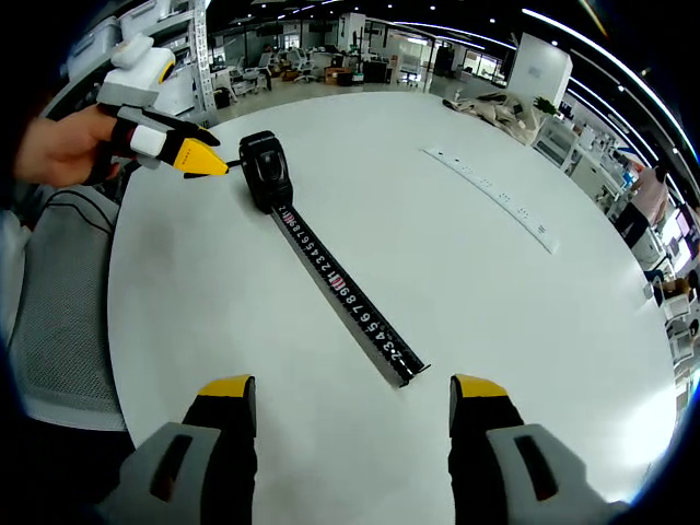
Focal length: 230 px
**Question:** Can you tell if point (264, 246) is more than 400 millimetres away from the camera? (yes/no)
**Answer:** no

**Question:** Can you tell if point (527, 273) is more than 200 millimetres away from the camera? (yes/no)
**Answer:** yes

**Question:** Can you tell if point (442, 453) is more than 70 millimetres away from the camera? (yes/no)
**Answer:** yes

